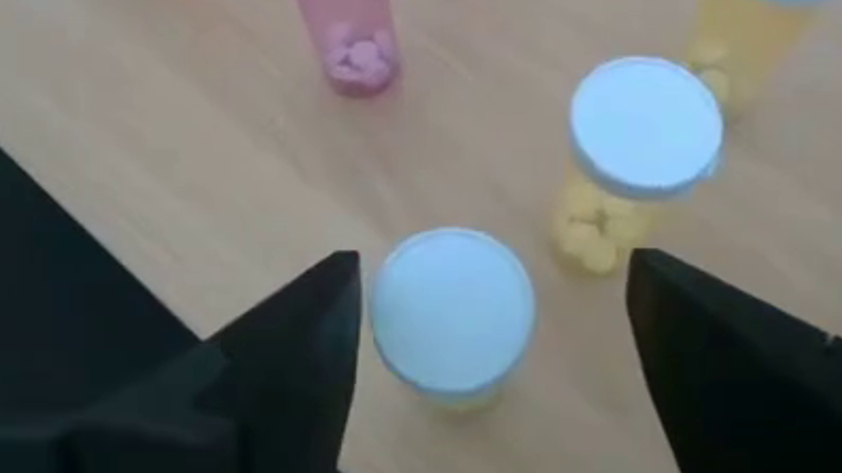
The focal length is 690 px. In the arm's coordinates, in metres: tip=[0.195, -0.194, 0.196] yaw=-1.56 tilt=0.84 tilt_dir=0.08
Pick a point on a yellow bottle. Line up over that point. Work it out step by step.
Yellow bottle: pixel (452, 312)
Spot straight below the gripper: (493, 274)
Error right in the picture ≈ -0.006 m
Error up in the picture ≈ -0.007 m
Picture right, in the arm's axes = (cos(yaw), sin(yaw)) = (cos(-1.56), sin(-1.56)) = (0.011, -1.000)
Picture up, in the arm's axes = (-sin(yaw), cos(yaw)) = (1.000, 0.011)
Move = error right · picture right + error up · picture up = -0.006 · (0.011, -1.000) + (-0.007) · (1.000, 0.011) = (-0.007, 0.006) m
Goal = tip + move = (0.195, -0.194) + (-0.007, 0.006) = (0.188, -0.188) m
Length of the move = √((-0.007)² + 0.006²) = 0.009 m
Lined up to begin with (within 0.02 m)? 0.009 < 0.02, so yes
